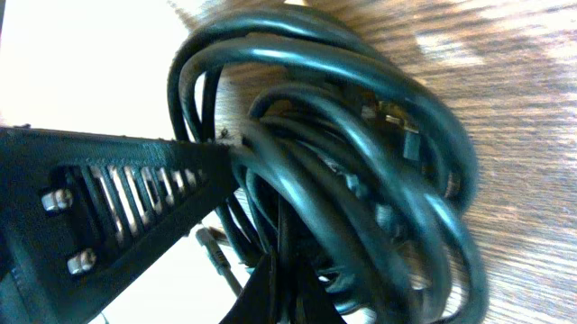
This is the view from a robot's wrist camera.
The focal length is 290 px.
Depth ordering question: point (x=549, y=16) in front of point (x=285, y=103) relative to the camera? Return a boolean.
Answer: true
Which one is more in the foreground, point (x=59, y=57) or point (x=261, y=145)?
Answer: point (x=261, y=145)
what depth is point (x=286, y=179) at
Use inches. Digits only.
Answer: 3.2
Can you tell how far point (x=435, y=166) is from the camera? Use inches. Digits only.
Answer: 3.2
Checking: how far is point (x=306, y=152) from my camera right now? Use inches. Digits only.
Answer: 3.4
